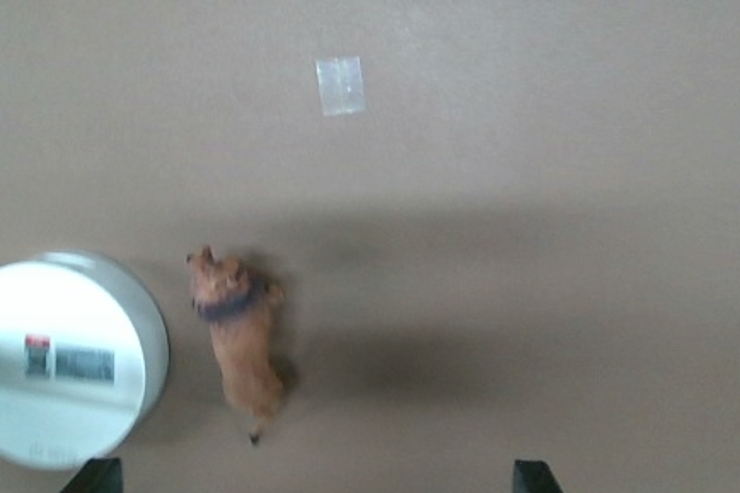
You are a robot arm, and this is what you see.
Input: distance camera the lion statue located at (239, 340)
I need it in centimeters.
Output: 33.1 cm
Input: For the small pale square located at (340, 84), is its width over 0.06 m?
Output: no
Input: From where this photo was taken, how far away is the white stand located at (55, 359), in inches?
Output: 14.6 in
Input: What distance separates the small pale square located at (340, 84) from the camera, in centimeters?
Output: 36.1 cm
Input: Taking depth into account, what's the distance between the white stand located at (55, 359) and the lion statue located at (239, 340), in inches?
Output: 4.7 in
